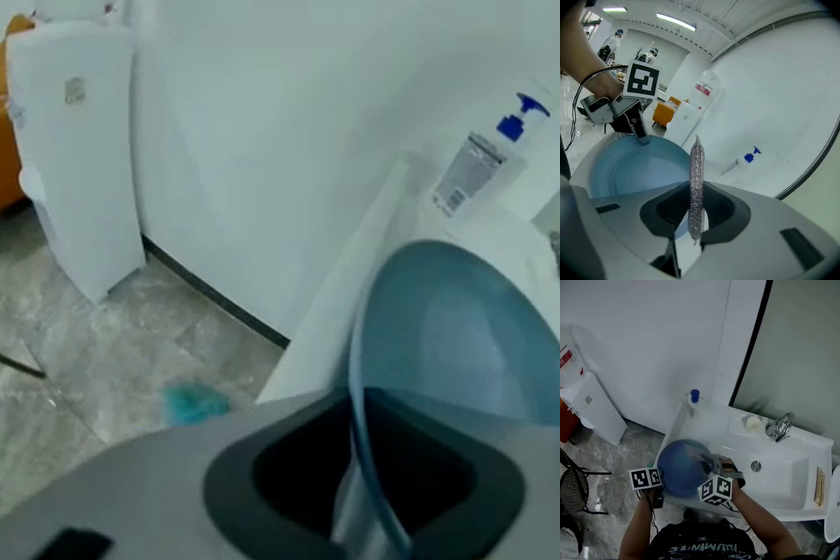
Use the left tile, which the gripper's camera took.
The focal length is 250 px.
* **the point at (124,284) depth from viewpoint (inches):** 40.5
* **depth at the point at (145,419) (inches):** 29.5
* **camera depth of the point at (132,355) (inches):** 34.3
* **viewer distance to the point at (546,254) (inches):** 10.7
* **range the point at (223,329) to the point at (124,284) (inches):** 17.9
* **the point at (223,329) z-depth (inches):** 38.7
* **the point at (145,419) / the point at (132,355) distance (inches):** 8.8
* **the point at (398,226) range from camera (inches):** 9.2
